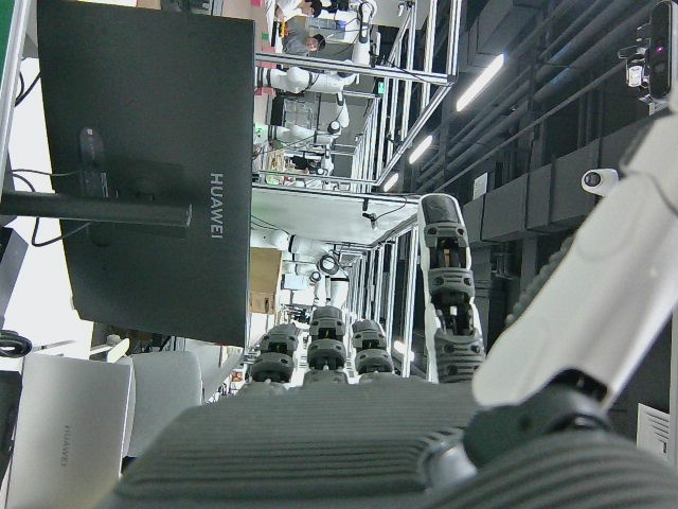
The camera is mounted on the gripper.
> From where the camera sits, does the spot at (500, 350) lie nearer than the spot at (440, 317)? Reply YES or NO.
YES
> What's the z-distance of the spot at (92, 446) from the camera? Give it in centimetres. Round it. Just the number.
89
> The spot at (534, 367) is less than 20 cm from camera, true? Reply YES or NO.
YES
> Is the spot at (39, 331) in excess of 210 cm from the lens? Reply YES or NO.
NO
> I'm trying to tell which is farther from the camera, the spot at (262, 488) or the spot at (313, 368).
spot at (313, 368)
